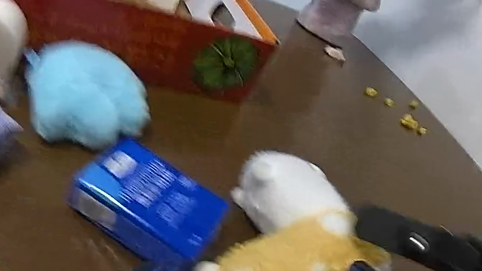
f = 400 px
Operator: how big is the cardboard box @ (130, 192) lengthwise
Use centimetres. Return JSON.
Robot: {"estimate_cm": 7.6}
